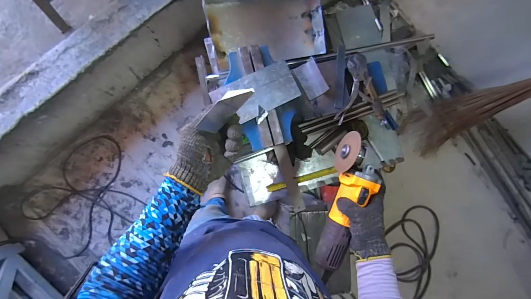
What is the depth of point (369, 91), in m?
0.698
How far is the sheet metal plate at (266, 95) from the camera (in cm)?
60.0
